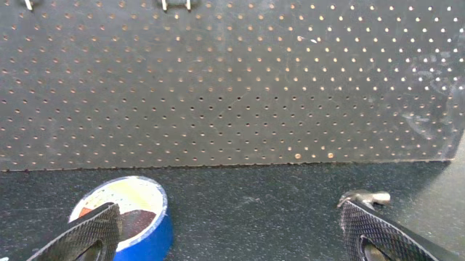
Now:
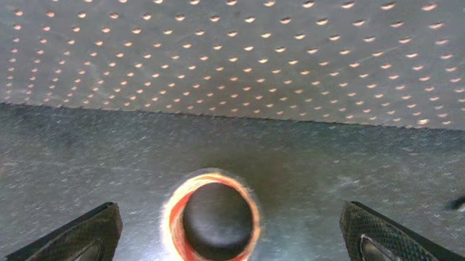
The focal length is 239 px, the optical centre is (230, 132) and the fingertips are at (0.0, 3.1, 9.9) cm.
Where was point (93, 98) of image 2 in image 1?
[42, 157]
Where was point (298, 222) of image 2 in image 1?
[209, 232]
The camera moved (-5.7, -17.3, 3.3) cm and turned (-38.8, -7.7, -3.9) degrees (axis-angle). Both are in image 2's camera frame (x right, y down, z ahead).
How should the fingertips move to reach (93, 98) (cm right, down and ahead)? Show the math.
Same point in image 1: (42, 157)
Lens distortion: small
With the camera's turn undone = (42, 157) rotated by (38.8, 7.7, 3.9) degrees = (65, -30)
Shift in y = -30 − 98 = -128 px
Pixels from centre = -30 − 132 = -162 px
Depth = (focal length × move down − pixels from centre × move ahead) / shift = (239 × (-17.3) − (-162) × 3.3) / (-128) = (-4134.7 − (-534.6)) / (-128) = -3600.1 / (-128) = 28.1 cm
Right of the camera ≈ -16.3 cm
Down from the camera ≈ -4.0 cm
From the fingertips = (right, down, depth) − fingertips = (-16.3, -4.0, 28.1) − (0.0, 3.1, 9.9) = (-16.3, -7.1, 18.2) cm
Between the fingers? no
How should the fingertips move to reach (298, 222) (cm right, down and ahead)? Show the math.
Same point in image 1: (209, 232)
Lens distortion: small
With the camera's turn undone = (209, 232) rotated by (38.8, 7.7, 3.9) degrees = (242, 62)
Shift in y = 62 − 222 = -160 px
Pixels from centre = 62 − 132 = -70 px
Depth = (focal length × move down − pixels from centre × move ahead) / shift = (239 × (-17.3) − (-70) × 3.3) / (-160) = (-4134.7 − (-231)) / (-160) = -3903.7 / (-160) = 24.4 cm
Right of the camera = (x − centre x) × depth / focal length = (298 − 230) × 24.4 / 239 = 6.9 cm
Down from the camera = (y − centre y) × depth / focal length = (222 − 132) × 24.4 / 239 = 9.2 cm
From the fingertips = (right, down, depth) − fingertips = (6.9, 9.2, 24.4) − (0.0, 3.1, 9.9) = (6.9, 6.1, 14.5) cm
Between the fingers? no
